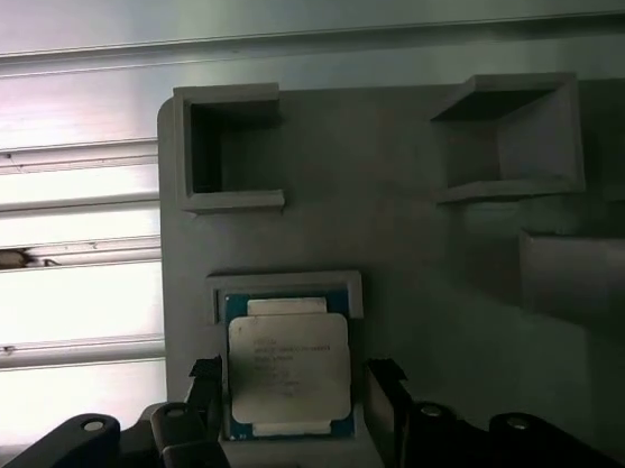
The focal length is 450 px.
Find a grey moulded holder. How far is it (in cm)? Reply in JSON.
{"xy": [508, 128], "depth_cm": 16.6}
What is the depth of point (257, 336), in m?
0.159
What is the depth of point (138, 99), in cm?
18.3
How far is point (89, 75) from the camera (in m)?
0.183
